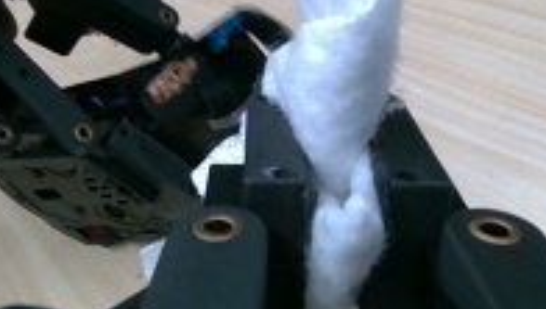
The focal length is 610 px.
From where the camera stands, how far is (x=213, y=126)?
7.20 inches

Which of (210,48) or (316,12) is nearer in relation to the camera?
(316,12)

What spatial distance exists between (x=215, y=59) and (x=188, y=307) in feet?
0.423

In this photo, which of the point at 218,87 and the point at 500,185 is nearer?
the point at 218,87

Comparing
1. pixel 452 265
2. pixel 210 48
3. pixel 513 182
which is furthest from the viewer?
pixel 513 182

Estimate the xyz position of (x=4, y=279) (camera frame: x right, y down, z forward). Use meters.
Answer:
(-0.117, 0.054, 0.267)

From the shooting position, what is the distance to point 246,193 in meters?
0.077

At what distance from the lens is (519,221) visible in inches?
2.82

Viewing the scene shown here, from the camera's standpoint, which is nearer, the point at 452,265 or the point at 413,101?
the point at 452,265

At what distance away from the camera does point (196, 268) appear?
0.210ft

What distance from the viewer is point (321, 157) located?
0.287ft

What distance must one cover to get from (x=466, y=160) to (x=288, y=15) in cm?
14.6

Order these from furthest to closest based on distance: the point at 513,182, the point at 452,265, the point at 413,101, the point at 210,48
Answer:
the point at 413,101 > the point at 513,182 > the point at 210,48 > the point at 452,265

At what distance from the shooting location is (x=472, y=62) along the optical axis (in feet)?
0.862

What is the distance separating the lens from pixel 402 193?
0.077 metres

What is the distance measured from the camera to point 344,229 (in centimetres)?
8.0

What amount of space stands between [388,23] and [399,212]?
1.03 inches

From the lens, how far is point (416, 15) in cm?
29.7

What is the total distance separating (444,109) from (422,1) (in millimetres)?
79

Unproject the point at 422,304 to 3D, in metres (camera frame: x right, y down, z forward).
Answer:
(0.019, 0.019, 0.082)

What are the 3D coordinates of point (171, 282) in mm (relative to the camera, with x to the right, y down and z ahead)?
(-10, 13, 62)

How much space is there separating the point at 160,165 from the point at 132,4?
57 mm

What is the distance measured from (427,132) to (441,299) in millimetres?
177
